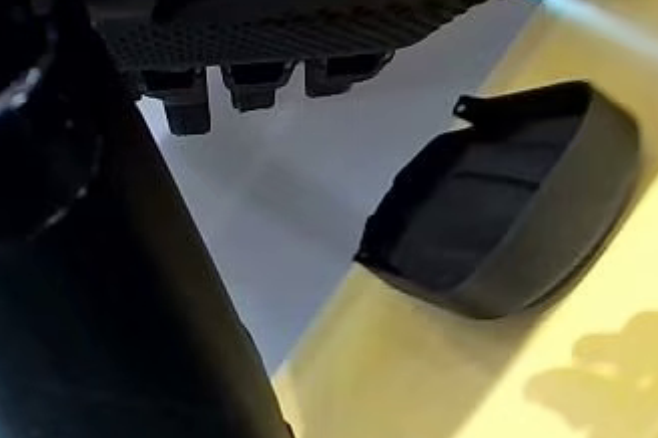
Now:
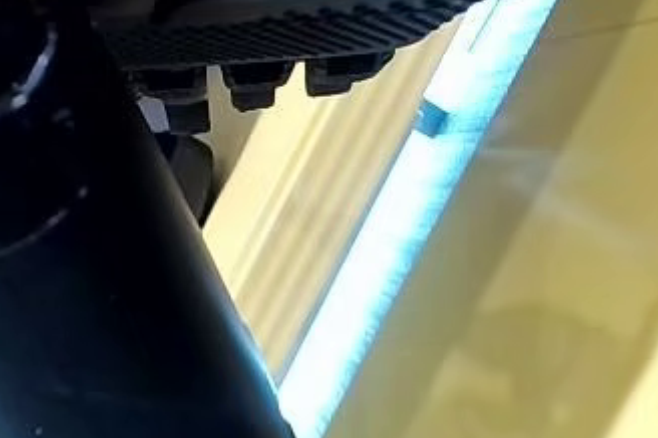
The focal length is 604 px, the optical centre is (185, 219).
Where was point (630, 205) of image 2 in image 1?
out of view
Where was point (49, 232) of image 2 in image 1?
on the gripper
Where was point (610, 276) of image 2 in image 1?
out of view
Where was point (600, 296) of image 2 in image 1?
out of view
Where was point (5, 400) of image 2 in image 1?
on the gripper
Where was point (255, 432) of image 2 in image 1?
on the gripper
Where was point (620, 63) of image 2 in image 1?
out of view
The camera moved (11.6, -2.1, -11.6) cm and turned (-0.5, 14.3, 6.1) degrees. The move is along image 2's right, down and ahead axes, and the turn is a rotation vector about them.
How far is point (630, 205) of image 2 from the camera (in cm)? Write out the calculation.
In image 1: out of view, so can't triangulate
Depth ~ 57.3 cm
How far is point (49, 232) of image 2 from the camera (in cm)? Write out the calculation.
In image 1: it moves with the camera, so can't triangulate
Depth ~ 6.4 cm
